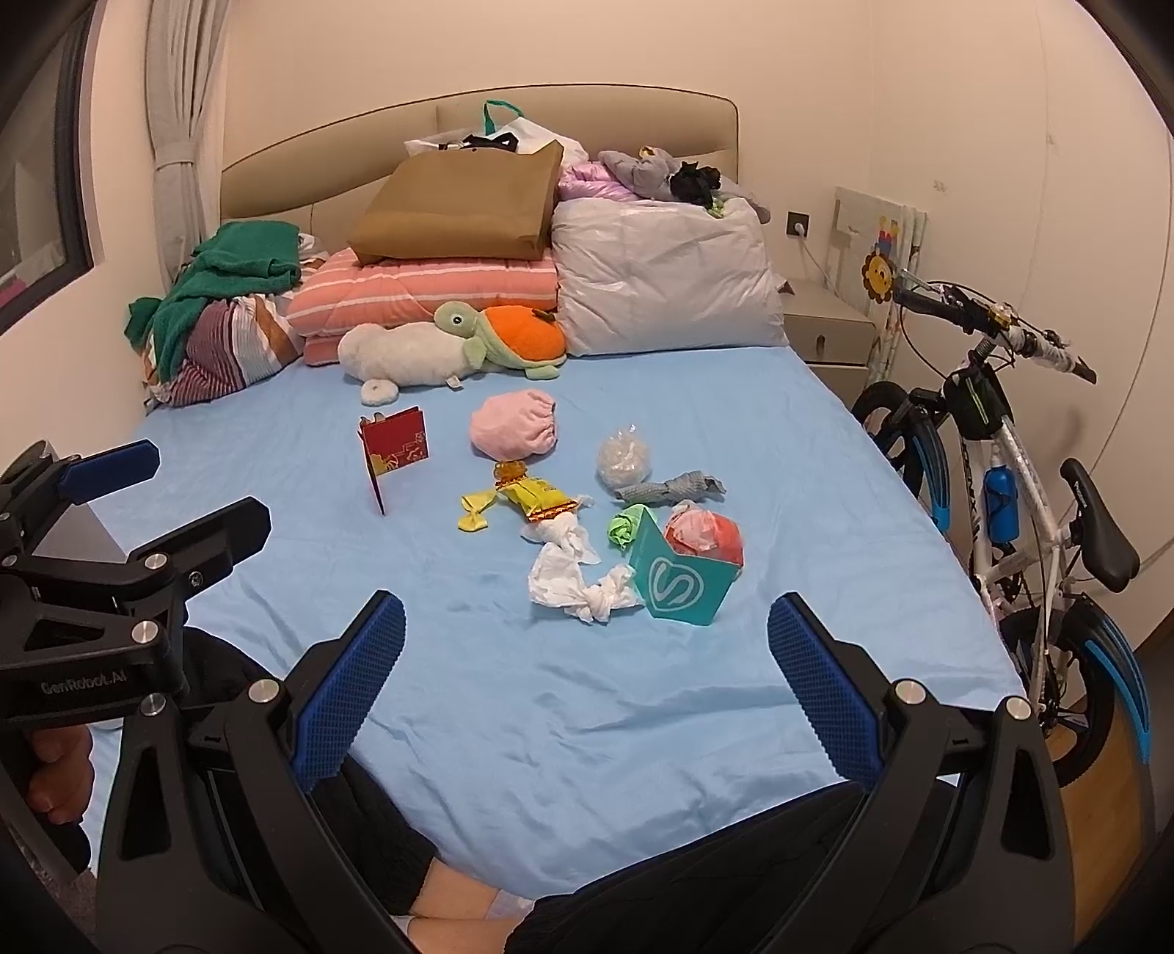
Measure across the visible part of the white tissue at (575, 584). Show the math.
Physical span ≈ 11.1 cm
Edge pixels: (531, 571), (639, 604)
Apparent span = √((639 − 531)² + (604 − 571)²) = 113 px
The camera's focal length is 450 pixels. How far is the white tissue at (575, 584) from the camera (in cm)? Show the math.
Distance = focal length × physical span ÷ apparent span = 450 × 11.1 ÷ 113 = 44.2 cm
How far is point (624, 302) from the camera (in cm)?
80.1
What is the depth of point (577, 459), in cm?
62.4
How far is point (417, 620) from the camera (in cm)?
42.3
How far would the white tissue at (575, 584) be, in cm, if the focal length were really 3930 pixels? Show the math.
Distance = focal length × physical span ÷ apparent span = 3930 × 11.1 ÷ 113 = 386.0 cm
